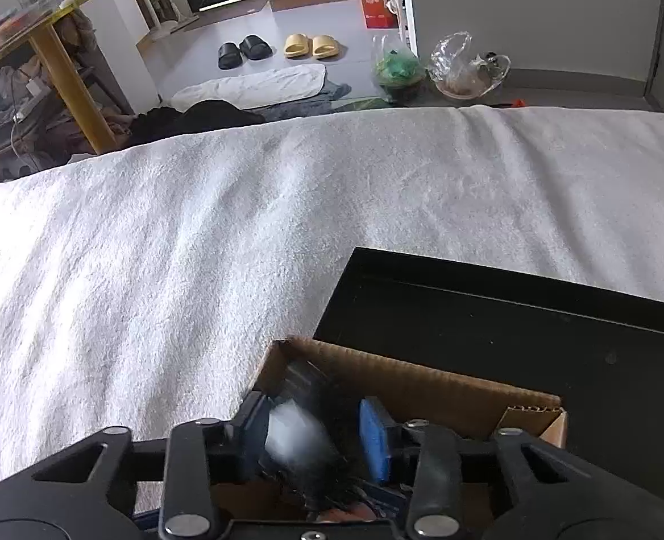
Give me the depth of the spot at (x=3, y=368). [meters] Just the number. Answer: 0.367
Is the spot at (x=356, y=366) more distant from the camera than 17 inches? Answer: no
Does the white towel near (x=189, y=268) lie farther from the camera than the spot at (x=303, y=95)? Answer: no
